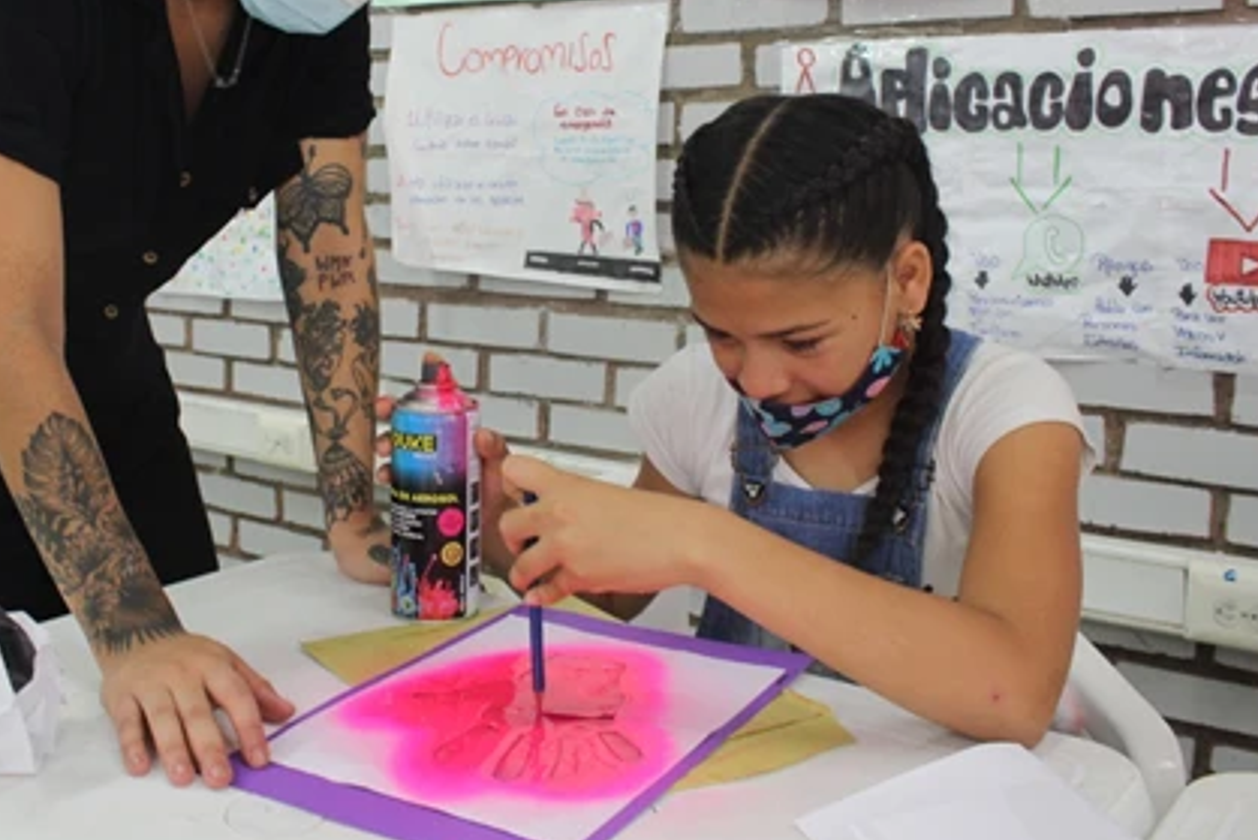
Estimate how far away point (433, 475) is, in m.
1.195
